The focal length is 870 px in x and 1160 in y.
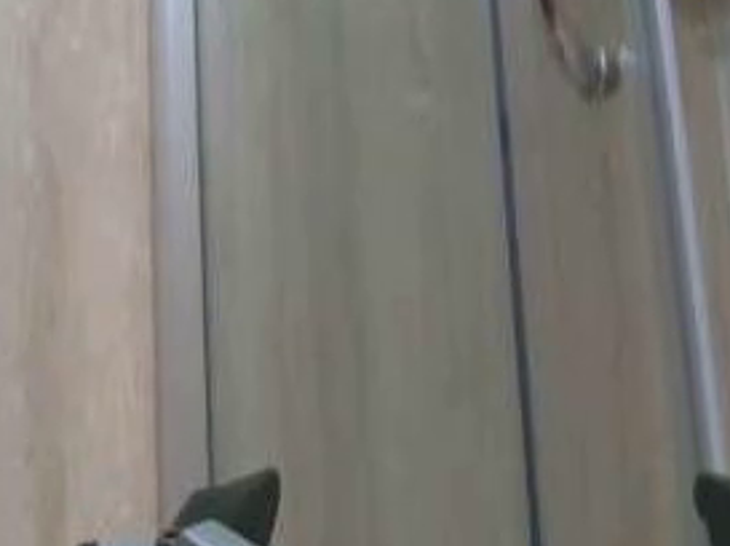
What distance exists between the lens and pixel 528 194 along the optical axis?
409 mm

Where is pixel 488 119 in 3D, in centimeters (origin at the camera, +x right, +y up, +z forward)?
(6.2, 5.7, 42.0)

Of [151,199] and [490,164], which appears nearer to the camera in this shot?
[490,164]

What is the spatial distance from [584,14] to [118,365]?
1.385ft

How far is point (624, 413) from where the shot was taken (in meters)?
0.377

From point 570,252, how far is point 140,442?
39.4 centimetres

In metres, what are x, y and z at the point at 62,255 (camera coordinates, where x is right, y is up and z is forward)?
(-0.217, 0.011, 0.668)

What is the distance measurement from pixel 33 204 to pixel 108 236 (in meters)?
0.055

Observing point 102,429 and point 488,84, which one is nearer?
point 488,84

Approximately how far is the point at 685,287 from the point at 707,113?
0.799 meters

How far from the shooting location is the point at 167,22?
71.3 centimetres

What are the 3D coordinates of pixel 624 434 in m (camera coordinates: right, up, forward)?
(0.115, -0.052, 0.376)

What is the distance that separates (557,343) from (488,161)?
0.243ft

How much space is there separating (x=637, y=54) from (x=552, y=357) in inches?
4.42

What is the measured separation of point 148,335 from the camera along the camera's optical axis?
0.688 m

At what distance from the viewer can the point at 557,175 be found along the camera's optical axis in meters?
0.404

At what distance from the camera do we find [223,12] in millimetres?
708

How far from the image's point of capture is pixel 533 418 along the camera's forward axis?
0.396m

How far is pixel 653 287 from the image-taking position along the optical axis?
37.9 cm

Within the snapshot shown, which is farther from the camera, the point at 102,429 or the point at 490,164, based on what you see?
the point at 102,429

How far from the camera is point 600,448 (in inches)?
14.99
